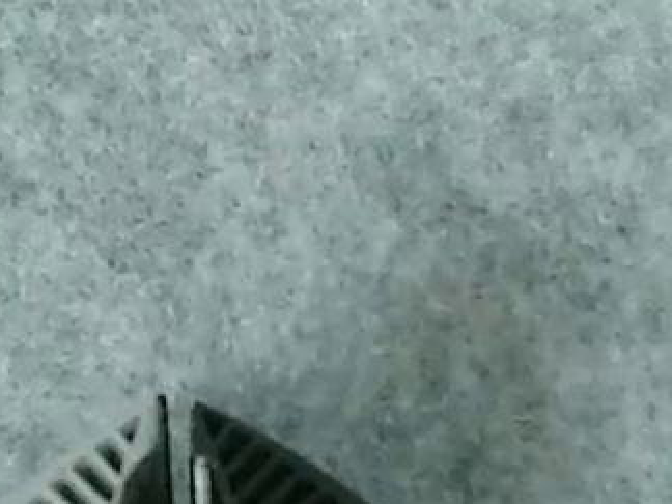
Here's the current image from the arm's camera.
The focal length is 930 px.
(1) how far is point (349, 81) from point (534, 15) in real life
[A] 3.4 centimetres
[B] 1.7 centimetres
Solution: A
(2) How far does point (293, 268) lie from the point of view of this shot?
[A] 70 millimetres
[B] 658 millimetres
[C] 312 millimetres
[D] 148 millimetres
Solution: D
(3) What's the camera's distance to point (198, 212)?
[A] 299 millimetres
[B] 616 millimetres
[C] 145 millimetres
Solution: C
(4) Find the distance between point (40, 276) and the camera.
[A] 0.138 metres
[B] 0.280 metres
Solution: A
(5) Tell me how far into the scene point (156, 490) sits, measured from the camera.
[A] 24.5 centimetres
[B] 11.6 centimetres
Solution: B
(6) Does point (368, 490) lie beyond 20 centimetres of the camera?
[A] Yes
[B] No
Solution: B
